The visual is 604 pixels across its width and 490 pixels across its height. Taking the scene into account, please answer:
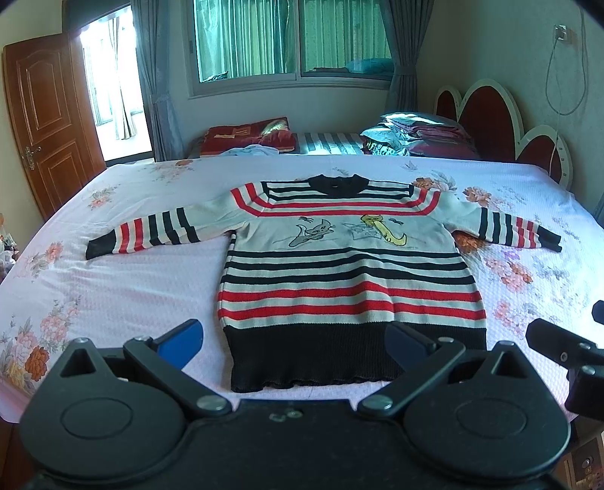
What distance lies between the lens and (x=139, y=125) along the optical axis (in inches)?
122.24

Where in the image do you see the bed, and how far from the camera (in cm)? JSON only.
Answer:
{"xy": [113, 287], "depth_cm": 43.5}

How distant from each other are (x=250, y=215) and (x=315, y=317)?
299 millimetres

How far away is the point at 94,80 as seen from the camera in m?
2.700

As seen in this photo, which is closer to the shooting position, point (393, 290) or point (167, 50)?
point (393, 290)

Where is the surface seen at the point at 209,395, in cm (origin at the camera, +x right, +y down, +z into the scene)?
(-2.1, 3.5, 6.2)

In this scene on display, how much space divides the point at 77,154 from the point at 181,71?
3.974ft

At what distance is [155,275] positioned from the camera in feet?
1.511

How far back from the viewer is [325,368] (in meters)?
0.324

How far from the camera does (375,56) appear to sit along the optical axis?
1.943 meters

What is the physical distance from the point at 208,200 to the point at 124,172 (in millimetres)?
443

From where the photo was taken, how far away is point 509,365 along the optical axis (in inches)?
2.84

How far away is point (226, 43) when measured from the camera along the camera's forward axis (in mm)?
1783

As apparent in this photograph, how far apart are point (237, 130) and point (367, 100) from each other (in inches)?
41.38

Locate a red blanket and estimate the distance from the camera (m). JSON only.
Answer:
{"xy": [245, 138], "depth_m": 1.759}

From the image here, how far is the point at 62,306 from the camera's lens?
0.392 meters

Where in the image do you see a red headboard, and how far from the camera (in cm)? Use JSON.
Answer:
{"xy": [498, 124], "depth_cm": 118.1}

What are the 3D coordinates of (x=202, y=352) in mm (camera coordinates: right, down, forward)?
(-123, 130, 347)

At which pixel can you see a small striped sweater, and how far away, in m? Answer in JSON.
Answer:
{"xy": [347, 271], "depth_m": 0.451}

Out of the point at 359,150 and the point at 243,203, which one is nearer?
the point at 243,203

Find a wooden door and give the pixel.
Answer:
[45,124]
